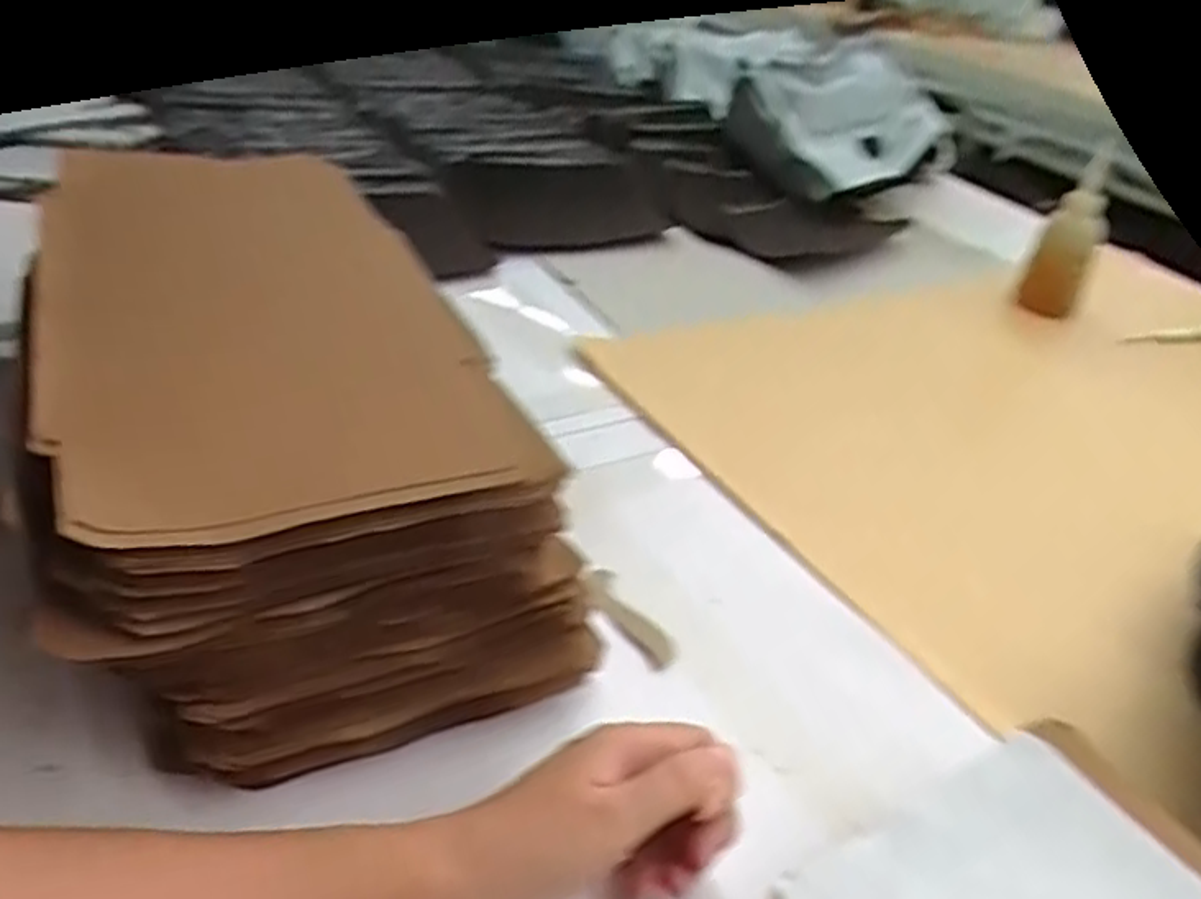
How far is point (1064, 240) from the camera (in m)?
0.95
